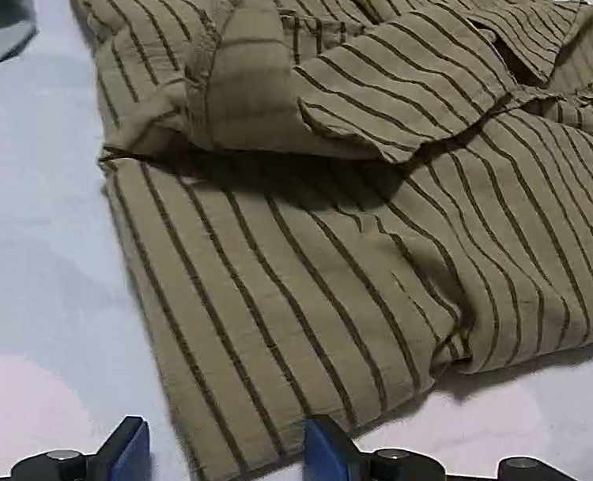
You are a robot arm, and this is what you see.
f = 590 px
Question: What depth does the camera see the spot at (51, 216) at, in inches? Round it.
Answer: 8in

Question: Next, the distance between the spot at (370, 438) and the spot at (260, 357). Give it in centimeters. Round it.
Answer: 4cm

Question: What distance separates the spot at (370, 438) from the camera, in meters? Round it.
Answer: 0.16m

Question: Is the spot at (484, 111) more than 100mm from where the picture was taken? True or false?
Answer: true

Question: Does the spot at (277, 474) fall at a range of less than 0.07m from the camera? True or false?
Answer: false

